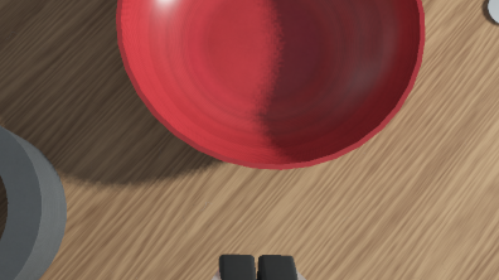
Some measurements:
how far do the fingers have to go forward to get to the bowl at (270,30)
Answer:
about 23.5 centimetres
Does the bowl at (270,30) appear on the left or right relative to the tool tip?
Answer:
right
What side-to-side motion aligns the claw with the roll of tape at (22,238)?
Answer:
left by 10.9 centimetres
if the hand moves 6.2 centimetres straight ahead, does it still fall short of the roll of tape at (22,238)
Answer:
yes
